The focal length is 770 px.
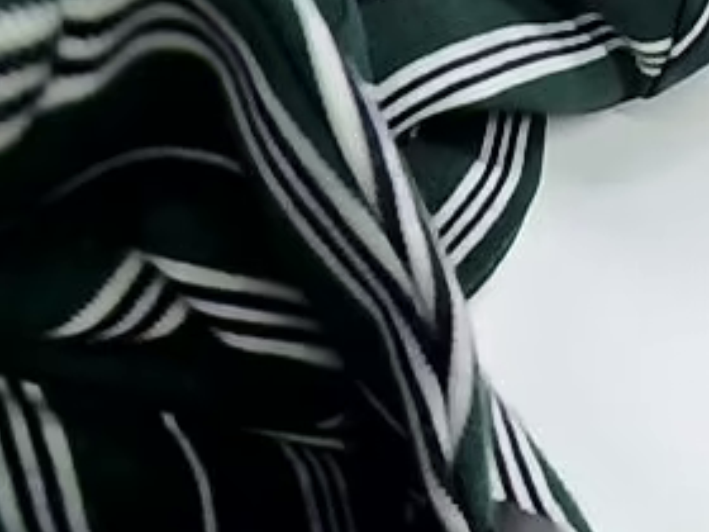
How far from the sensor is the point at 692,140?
16.7 centimetres

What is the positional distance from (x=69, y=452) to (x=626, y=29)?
124 millimetres

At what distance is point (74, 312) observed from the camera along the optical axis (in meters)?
0.109

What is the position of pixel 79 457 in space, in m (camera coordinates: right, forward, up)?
(-0.036, 0.107, -0.025)

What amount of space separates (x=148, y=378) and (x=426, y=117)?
2.77 inches

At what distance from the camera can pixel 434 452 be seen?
78mm

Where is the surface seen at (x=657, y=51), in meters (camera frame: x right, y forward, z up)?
(0.060, 0.156, 0.042)

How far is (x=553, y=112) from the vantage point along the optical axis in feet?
0.507

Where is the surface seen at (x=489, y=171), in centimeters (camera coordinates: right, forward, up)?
(2.6, 15.1, 1.8)

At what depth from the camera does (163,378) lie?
0.110 meters

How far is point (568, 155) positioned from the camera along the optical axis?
0.155m

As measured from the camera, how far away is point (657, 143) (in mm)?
163

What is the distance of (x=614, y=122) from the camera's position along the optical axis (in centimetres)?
15.8

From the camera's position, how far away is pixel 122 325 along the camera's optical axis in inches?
4.31
